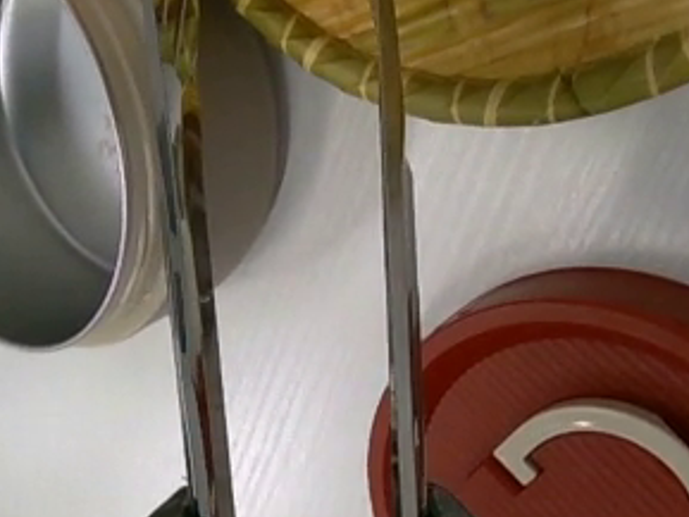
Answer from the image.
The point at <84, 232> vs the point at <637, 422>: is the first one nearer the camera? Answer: No
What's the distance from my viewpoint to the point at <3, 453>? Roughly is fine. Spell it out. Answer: Thirty-eight centimetres
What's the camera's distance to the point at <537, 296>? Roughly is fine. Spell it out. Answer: Twenty-one centimetres
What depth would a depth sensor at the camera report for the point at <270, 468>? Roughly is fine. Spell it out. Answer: Twenty-nine centimetres
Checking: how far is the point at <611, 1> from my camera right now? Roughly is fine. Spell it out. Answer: Eighteen centimetres
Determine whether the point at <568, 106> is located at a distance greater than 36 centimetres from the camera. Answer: No
